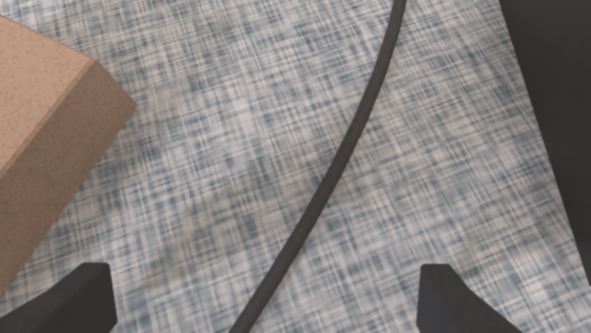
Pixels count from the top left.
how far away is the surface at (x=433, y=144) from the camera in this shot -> 0.111 m.
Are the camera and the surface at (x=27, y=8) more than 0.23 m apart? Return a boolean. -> False
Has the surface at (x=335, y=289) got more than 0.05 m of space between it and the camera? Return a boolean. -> True
